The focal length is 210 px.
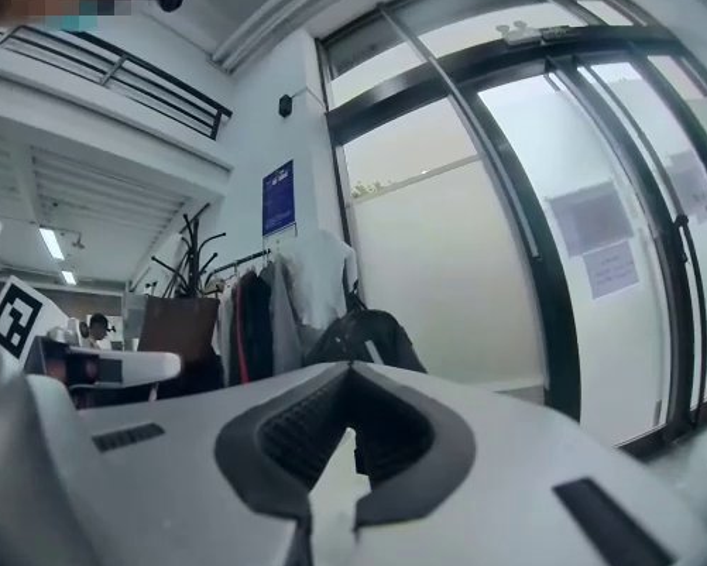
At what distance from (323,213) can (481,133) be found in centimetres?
97.1

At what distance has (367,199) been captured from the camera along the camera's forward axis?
1.310 metres

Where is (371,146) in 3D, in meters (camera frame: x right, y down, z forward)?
(0.134, -0.963, 1.331)

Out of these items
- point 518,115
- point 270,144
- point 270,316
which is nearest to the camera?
point 270,316

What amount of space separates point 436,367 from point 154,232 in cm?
368.8

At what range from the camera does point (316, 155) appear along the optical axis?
1172 mm

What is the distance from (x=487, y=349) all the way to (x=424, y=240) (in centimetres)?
64.0

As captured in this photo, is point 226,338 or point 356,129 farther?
point 356,129

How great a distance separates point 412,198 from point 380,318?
78.4 cm

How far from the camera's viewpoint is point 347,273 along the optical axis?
0.826 m

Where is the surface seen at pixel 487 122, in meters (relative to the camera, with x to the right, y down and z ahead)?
(0.762, -0.884, 0.893)

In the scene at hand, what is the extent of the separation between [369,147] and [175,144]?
157.3cm

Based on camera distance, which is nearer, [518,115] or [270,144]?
[518,115]

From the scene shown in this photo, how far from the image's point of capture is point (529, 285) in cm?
84.2

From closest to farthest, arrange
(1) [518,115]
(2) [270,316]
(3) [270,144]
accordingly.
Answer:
(2) [270,316] → (1) [518,115] → (3) [270,144]

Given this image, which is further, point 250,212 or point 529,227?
point 250,212

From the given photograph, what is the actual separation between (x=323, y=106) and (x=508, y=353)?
82.89 inches

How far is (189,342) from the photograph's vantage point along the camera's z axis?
693 millimetres

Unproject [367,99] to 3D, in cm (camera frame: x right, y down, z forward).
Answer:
(10.8, -130.8, 121.7)

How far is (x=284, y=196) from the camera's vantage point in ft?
3.883

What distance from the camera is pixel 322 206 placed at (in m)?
1.109

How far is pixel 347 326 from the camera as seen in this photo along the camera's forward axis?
682 millimetres

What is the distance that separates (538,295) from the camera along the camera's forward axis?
2.555 ft
